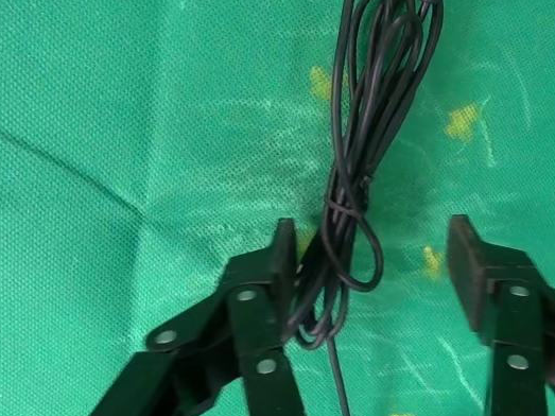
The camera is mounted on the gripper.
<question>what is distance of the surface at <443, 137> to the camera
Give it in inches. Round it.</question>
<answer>7 in</answer>
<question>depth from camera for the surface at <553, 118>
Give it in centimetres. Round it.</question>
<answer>18 cm</answer>
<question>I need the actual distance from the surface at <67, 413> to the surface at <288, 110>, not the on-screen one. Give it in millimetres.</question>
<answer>147 mm</answer>
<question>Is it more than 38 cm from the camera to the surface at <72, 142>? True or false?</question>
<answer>False</answer>
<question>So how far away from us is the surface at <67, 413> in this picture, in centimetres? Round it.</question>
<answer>19 cm</answer>
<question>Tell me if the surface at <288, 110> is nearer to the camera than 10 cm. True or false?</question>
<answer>False</answer>
